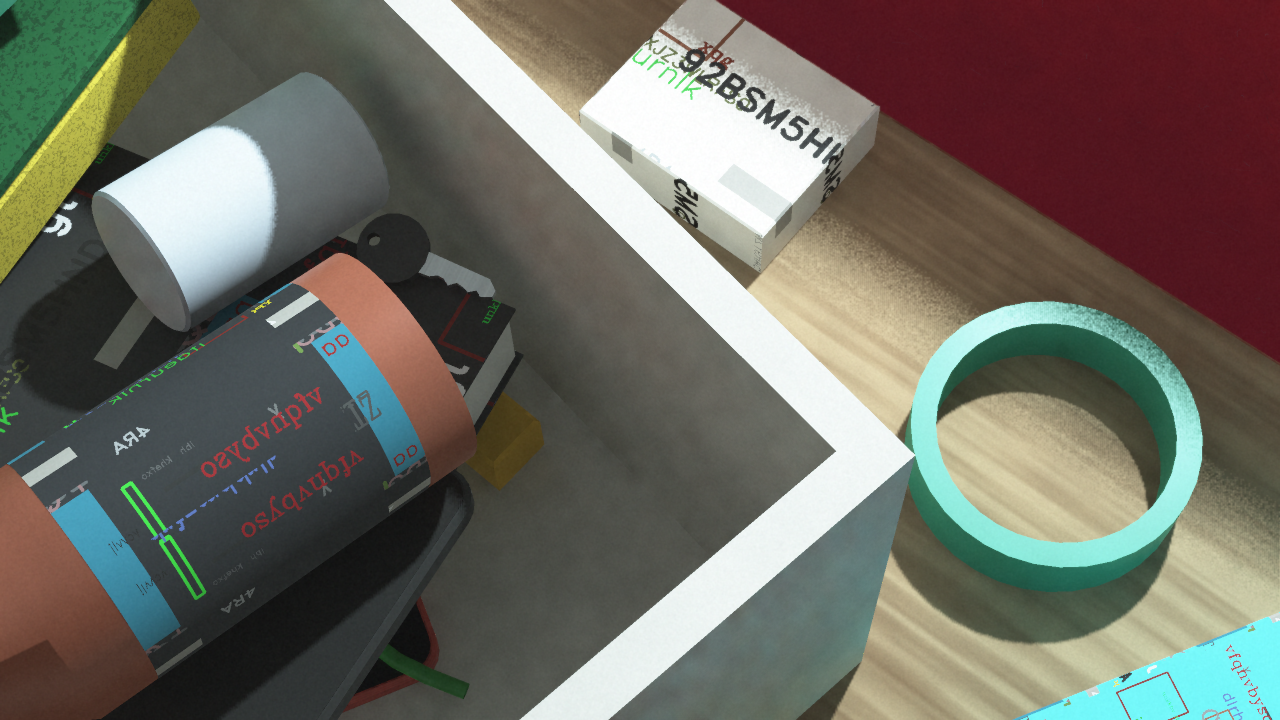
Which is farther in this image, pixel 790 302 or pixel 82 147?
pixel 790 302

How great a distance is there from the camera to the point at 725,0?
1031 millimetres

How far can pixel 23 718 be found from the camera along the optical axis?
455mm

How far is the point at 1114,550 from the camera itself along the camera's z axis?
0.595 m

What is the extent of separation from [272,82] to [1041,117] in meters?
0.396

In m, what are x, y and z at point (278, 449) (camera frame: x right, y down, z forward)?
(-0.087, 0.021, 0.462)

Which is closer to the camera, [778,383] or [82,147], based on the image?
[778,383]

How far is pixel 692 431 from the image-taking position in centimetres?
54.3

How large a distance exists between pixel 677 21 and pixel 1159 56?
0.254m

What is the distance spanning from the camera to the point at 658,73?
2.204 feet

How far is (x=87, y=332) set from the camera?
0.564m

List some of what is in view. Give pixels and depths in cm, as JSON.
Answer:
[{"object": "box", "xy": [730, 129], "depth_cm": 66.1}, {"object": "cube", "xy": [506, 442], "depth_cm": 61.6}]

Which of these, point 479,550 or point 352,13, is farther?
point 479,550

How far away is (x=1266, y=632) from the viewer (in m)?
0.536

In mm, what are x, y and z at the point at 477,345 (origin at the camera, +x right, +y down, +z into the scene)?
(-47, -4, 558)

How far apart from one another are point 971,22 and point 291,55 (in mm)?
377

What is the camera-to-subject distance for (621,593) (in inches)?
24.26

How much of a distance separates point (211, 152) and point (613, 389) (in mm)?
137
